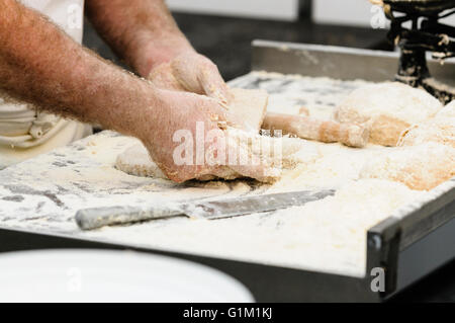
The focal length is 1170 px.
Operator: So how far away from us is the ball of dough at column 386, row 109 in this picture? Report lengths in feet.
Robot: about 6 ft
